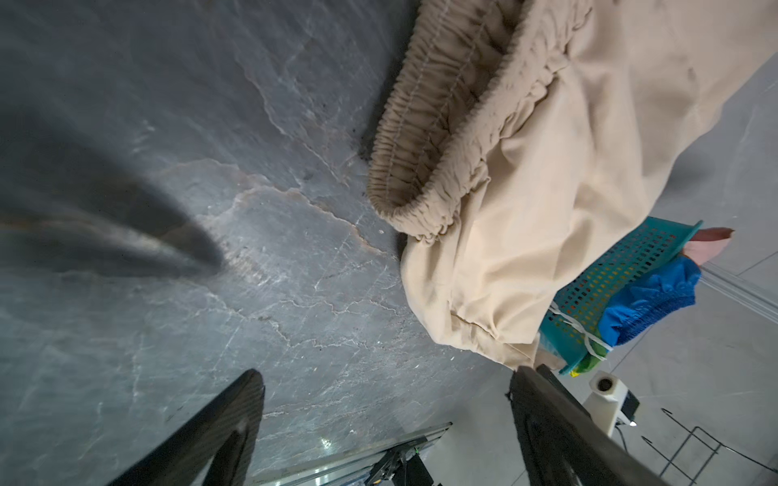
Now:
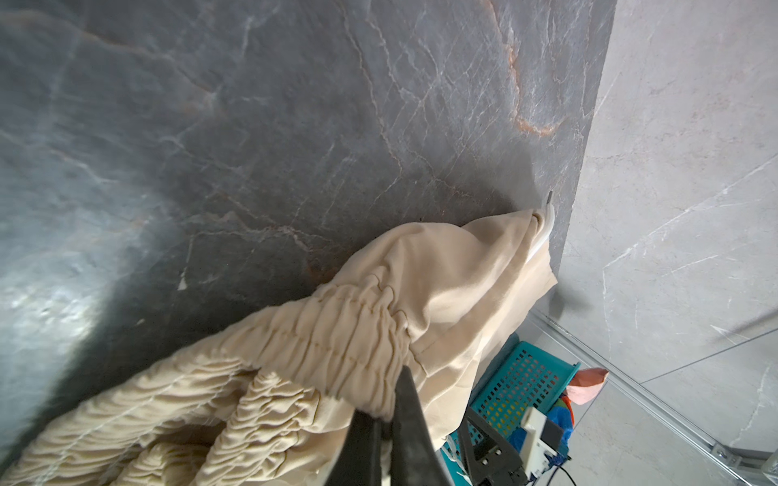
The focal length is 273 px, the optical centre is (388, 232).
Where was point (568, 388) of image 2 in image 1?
[687, 245]
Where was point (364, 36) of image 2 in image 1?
out of view
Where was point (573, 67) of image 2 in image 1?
out of view
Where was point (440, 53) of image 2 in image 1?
out of view
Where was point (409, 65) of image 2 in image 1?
out of view
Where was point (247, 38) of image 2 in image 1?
out of view
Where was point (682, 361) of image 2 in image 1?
out of view
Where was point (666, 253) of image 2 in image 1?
out of view
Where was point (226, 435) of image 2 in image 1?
out of view
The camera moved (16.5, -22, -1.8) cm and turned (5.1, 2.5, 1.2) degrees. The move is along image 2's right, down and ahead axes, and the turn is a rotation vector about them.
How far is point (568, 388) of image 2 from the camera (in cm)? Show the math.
Same point in image 1: (687, 245)
Lens distortion: small, but non-square pixels can throw off triangulation
Depth by eye ≈ 50.9 cm
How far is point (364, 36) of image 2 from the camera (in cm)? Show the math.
Same point in image 1: out of view, so can't triangulate
Depth by eye ≈ 9.5 cm
